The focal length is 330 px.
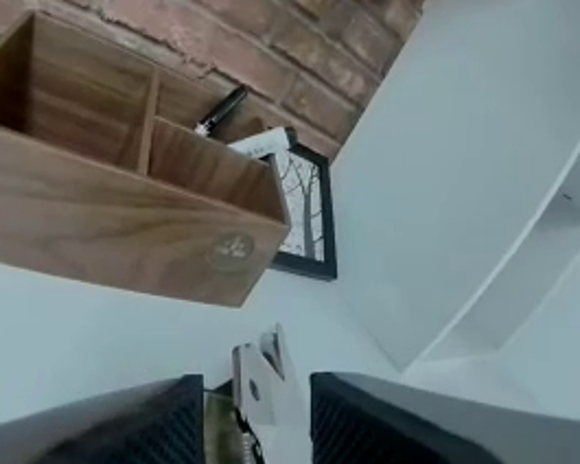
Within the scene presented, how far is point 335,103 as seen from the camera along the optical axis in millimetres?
456

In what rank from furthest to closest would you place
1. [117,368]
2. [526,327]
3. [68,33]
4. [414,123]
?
[526,327], [414,123], [68,33], [117,368]

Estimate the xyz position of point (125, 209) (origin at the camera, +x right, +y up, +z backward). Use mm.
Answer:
(-81, 11, -151)

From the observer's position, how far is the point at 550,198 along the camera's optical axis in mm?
223

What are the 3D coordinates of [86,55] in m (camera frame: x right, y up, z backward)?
(-0.136, 0.120, -0.182)

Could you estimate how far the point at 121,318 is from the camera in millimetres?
163

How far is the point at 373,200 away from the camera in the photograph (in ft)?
1.135

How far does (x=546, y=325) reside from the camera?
40.6 centimetres

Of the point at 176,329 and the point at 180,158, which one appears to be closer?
the point at 176,329

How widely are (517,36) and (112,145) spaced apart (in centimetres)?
36.8

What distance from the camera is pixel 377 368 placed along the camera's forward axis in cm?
26.9

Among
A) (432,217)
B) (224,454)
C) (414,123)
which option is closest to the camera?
(224,454)

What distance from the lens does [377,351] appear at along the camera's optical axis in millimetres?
292

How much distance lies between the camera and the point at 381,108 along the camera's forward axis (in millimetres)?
364

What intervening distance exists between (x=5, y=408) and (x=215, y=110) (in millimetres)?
221

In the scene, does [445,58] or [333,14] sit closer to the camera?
[445,58]

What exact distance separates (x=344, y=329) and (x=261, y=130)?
7.42 inches

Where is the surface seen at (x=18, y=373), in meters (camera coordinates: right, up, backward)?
(-0.110, -0.060, -0.106)

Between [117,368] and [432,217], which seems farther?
[432,217]

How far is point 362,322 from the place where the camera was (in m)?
0.320

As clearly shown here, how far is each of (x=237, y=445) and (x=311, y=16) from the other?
17.20 inches

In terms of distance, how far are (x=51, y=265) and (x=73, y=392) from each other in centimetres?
7.0

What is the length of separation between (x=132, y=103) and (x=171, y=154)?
0.198ft
